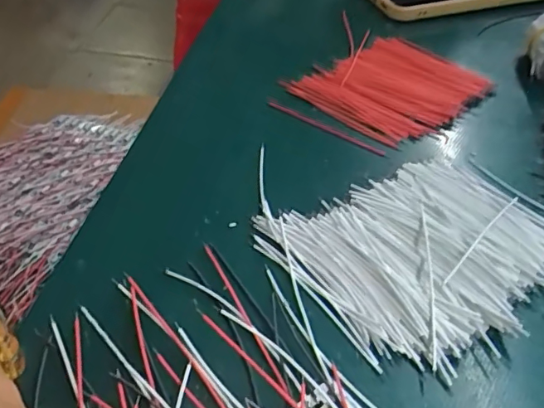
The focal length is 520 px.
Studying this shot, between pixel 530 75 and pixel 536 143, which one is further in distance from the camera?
pixel 530 75

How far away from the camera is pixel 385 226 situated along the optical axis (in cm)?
24.7

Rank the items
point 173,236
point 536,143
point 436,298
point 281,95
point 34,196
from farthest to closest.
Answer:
point 34,196
point 281,95
point 536,143
point 173,236
point 436,298

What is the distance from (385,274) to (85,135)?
0.623 metres

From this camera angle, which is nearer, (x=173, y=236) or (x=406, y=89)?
(x=173, y=236)

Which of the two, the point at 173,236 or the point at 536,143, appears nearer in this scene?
the point at 173,236

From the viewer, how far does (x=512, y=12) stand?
442 mm

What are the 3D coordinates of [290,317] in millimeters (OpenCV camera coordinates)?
(8, 47, 217)

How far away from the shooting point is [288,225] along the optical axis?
0.814 ft

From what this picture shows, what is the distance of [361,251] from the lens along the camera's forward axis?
0.777 feet

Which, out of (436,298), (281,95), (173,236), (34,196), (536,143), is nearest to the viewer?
(436,298)

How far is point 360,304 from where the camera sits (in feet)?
0.719

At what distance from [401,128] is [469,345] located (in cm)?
15.1

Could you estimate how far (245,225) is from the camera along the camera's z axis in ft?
0.832

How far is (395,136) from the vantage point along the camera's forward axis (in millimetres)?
312

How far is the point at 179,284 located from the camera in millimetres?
226

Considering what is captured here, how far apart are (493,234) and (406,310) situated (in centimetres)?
6.1

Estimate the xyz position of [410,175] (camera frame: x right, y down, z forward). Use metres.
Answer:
(0.072, -0.015, 0.272)

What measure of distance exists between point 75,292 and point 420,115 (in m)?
0.225

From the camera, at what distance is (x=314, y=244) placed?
0.242m

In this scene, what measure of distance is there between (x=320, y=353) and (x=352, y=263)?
0.046 meters

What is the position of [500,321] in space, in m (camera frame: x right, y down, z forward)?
(0.092, 0.047, 0.209)

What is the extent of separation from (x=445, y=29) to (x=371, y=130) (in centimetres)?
17.8
